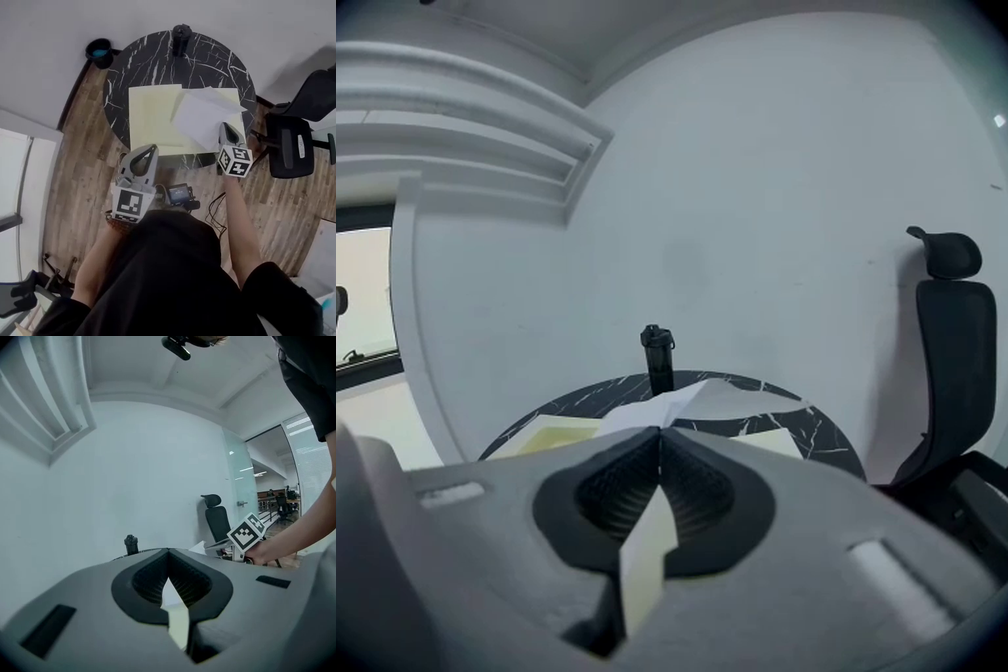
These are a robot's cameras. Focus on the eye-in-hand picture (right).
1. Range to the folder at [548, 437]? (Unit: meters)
0.356 meters
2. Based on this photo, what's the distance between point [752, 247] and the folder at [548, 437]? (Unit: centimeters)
87.3 centimeters
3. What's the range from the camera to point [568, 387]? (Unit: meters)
1.255 meters
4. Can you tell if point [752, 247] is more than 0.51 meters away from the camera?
yes
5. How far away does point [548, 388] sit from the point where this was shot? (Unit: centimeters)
112.7 centimeters
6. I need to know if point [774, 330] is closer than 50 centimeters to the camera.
no
